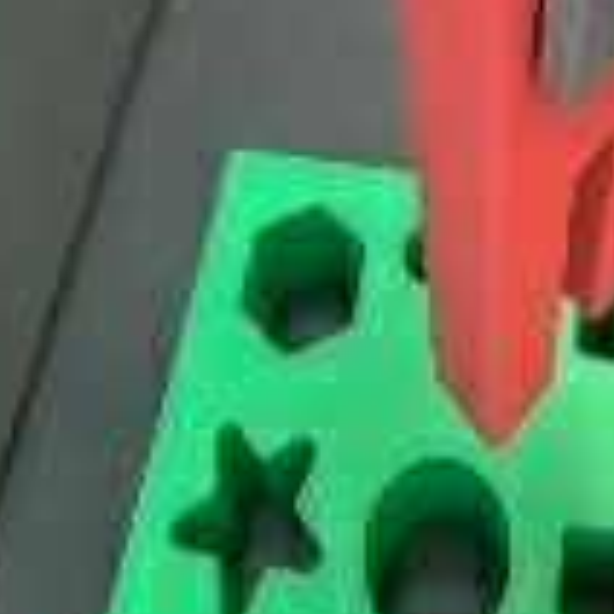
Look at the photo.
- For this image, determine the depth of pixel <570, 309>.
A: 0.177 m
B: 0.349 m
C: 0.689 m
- B: 0.349 m
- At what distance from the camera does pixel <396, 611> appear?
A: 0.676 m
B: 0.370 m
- B: 0.370 m
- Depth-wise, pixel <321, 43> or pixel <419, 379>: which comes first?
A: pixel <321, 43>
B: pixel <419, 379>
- B: pixel <419, 379>
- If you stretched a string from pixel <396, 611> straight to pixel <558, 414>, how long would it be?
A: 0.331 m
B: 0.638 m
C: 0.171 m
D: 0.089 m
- D: 0.089 m
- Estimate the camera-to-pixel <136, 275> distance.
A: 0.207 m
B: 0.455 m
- B: 0.455 m
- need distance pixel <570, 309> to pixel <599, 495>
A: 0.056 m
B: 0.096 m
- A: 0.056 m
